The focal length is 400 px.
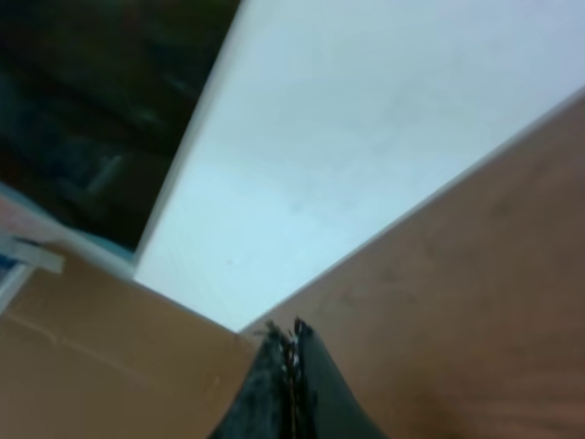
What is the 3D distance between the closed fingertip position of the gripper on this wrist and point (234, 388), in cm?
94.1

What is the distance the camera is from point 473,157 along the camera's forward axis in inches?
21.19

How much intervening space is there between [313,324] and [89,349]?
2.121ft

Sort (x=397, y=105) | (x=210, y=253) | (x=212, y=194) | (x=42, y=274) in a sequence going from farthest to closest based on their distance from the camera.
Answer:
(x=42, y=274) > (x=210, y=253) > (x=212, y=194) > (x=397, y=105)

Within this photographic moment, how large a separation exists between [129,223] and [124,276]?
0.543ft

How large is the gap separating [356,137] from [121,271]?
88.0cm

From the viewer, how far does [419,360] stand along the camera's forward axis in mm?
444

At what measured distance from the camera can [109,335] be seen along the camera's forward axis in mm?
1048

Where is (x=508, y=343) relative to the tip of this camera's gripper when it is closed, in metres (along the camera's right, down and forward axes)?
(0.196, 0.075, 0.262)

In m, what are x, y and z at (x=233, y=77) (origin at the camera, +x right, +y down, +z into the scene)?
(-0.084, -0.201, 0.555)

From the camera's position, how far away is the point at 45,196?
113.5cm

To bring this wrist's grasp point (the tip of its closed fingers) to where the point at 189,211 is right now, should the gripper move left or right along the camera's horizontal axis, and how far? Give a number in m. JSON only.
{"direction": "left", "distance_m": 0.213}

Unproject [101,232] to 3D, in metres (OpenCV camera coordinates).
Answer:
(-0.577, 0.039, 1.171)

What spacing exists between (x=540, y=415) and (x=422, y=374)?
0.138m

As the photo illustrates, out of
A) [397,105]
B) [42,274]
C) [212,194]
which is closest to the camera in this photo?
[397,105]

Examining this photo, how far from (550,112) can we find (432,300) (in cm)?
25.7

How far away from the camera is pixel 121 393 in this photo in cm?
98.9

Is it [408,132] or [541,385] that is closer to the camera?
[541,385]

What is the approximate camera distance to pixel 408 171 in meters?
0.585

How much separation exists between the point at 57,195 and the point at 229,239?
2.031 ft

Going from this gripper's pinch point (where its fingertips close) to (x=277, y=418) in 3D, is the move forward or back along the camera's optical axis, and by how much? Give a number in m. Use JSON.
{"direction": "back", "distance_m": 0.033}

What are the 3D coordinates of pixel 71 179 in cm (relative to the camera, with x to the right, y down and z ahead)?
(-61.2, -11.0, 106.5)

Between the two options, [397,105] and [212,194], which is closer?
[397,105]

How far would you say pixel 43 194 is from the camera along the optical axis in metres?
1.131

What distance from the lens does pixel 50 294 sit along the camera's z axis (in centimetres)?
103.5

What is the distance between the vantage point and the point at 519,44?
1.392 feet

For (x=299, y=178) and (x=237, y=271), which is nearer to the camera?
(x=299, y=178)
